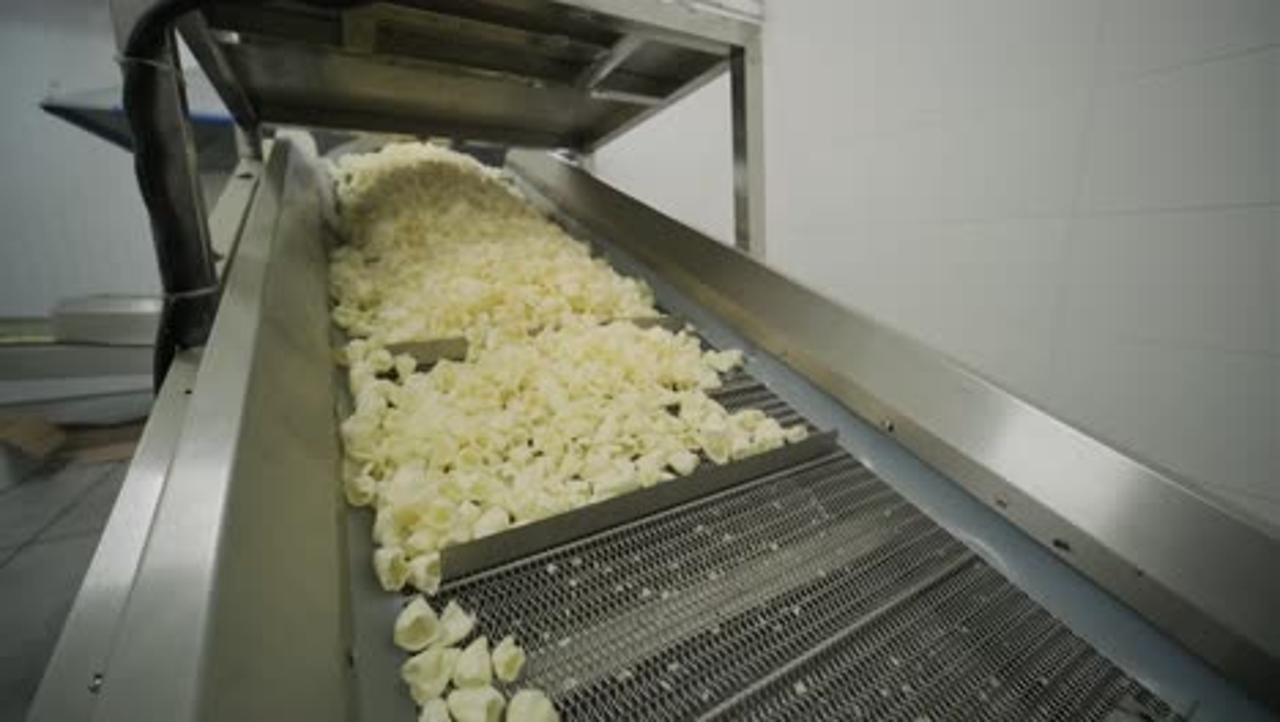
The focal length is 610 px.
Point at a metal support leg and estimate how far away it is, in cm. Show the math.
Pixel: (748, 149)
Endpoints: (748, 42), (753, 255)
Span in the image = √((753 − 748)² + (255 − 42)²) = 213 px
Physical span ≈ 40.0 cm
Distance = focal length × physical span / span in the image = 610 × 40.0 / 213 = 114.6 cm
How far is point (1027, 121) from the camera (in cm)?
106.2
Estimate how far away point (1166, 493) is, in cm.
59.0
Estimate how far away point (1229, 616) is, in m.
0.545
